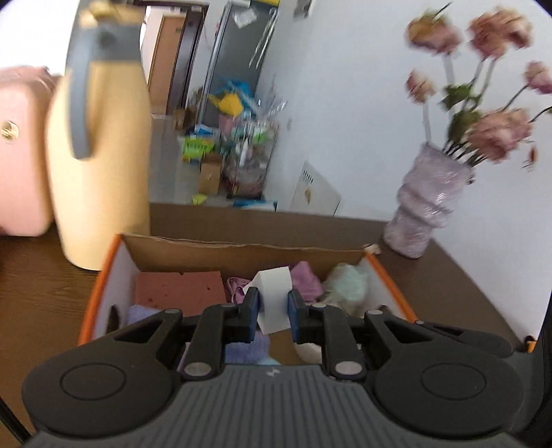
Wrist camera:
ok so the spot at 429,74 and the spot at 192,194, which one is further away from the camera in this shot the spot at 192,194
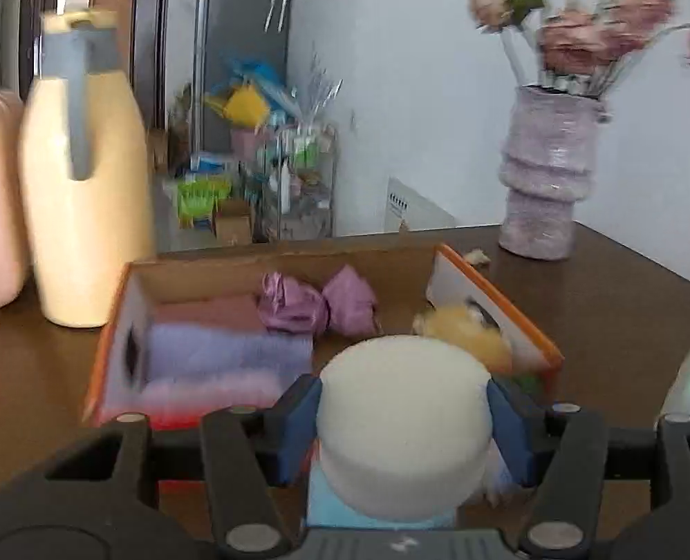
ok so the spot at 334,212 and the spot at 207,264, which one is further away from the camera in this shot the spot at 334,212
